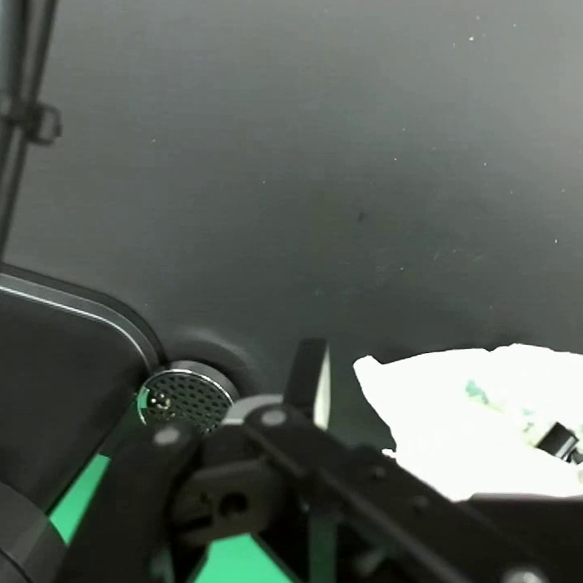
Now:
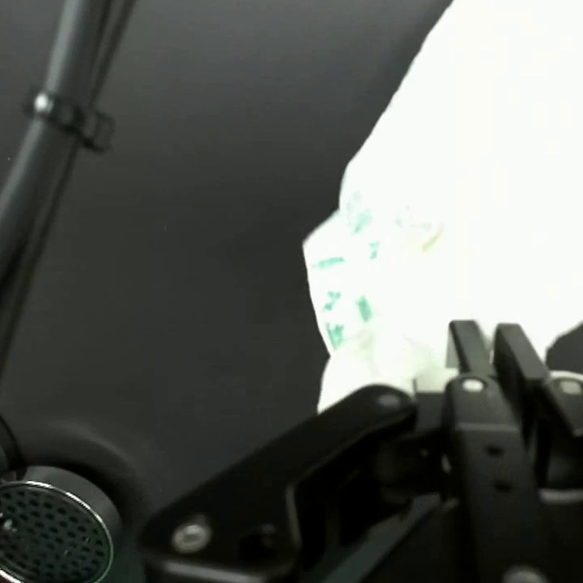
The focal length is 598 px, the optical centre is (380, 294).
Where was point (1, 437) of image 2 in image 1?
[153, 342]
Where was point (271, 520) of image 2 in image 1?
on the gripper
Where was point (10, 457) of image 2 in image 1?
[159, 356]
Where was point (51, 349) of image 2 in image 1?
[185, 275]
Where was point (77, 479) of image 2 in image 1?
[208, 368]
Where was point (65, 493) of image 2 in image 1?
[202, 377]
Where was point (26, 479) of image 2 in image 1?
[174, 368]
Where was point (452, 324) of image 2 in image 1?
moved
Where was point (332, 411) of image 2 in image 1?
on the gripper
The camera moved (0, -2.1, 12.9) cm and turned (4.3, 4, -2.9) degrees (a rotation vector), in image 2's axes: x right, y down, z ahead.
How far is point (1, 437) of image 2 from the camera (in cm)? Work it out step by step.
In image 1: (153, 342)
Lens distortion: small
Without the rotation = (153, 342) rotated by (-4.3, -4, 2.9) degrees = (98, 377)
Parallax in x = 98 - 1 = 97 px
Pixels from centre = 98 - 380 = -282 px
Depth = (focal length × move right - pixels from centre × move ahead) / parallax = (598 × 0 - (-282) × 12.9) / 97 = (0 - (-3637.8)) / 97 = 3637.8 / 97 = 37.5 cm
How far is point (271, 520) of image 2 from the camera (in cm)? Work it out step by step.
In image 1: it moves with the camera, so can't triangulate
Depth ≈ 8.8 cm
